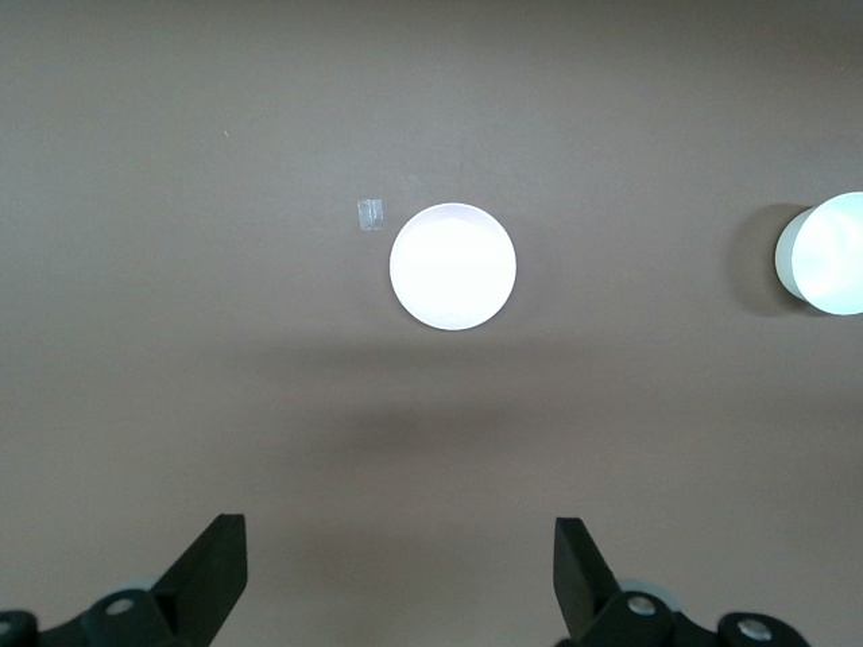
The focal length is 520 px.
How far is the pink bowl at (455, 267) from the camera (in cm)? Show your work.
Real size ≈ 12.4 cm
Opposite edges: (452, 204), (452, 330)
Apparent size = 330 − 204 = 126 px
Distance from the camera = focal length × real size / apparent size = 520 × 12.4 / 126 = 51.2 cm
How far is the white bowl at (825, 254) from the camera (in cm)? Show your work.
Real size ≈ 10.2 cm
Opposite edges: (818, 206), (818, 309)
Apparent size = 309 − 206 = 103 px
Distance from the camera = focal length × real size / apparent size = 520 × 10.2 / 103 = 51.5 cm
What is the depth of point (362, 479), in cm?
56.6
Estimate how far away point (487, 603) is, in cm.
59.2
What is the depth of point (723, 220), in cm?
53.7
